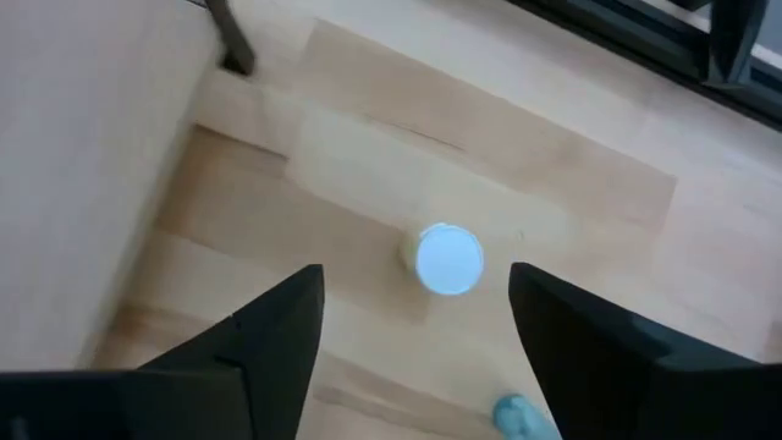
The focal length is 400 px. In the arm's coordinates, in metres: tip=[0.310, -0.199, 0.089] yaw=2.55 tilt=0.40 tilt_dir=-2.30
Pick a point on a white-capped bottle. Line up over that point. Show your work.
White-capped bottle: pixel (449, 259)
Going straight down, the gripper lands at: (409, 270)
Offset right in the image ≈ 0.015 m
Offset up in the image ≈ 0.004 m
Image right, in the arm's axes = (cos(yaw), sin(yaw)) = (cos(2.55), sin(2.55)) = (-0.830, 0.558)
Image up, in the arm's axes = (-sin(yaw), cos(yaw)) = (-0.558, -0.830)
Move = offset right × image right + offset up × image up = 0.015 × (-0.830, 0.558) + 0.004 × (-0.558, -0.830) = (-0.015, 0.005) m
Goal = tip + move = (0.310, -0.199) + (-0.015, 0.005) = (0.295, -0.194) m
Length of the move = √((-0.015)² + 0.005²) = 0.016 m
Already lined up (within 0.02 m)? 0.016 < 0.02, so yes
